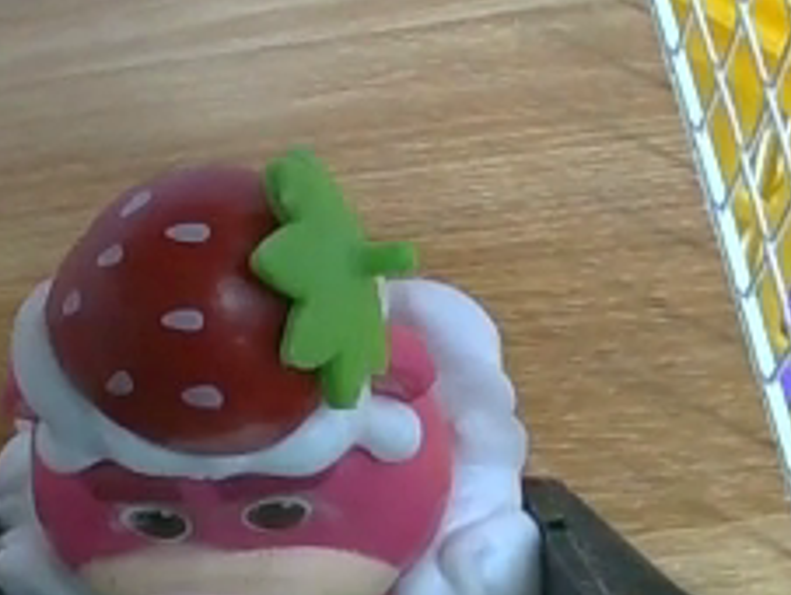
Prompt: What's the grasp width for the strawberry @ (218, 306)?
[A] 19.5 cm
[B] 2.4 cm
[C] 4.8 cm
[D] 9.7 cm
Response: B

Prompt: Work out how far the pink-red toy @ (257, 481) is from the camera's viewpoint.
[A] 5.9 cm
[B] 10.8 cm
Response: B

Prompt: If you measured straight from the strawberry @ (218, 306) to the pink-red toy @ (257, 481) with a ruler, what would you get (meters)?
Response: 0.016 m

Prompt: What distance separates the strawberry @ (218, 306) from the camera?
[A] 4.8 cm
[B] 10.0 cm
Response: B

